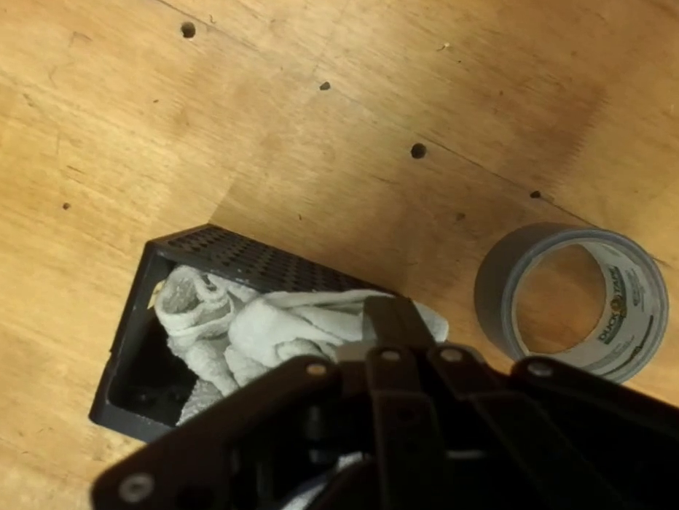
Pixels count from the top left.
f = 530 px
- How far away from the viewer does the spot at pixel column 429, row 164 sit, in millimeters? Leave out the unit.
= 340
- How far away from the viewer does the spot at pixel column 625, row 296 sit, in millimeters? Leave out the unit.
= 336
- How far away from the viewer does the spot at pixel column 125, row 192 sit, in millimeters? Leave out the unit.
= 330
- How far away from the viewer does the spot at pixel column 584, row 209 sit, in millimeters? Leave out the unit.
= 350
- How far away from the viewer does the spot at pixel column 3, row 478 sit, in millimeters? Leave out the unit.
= 348
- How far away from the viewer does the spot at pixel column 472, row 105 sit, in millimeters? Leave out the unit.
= 337
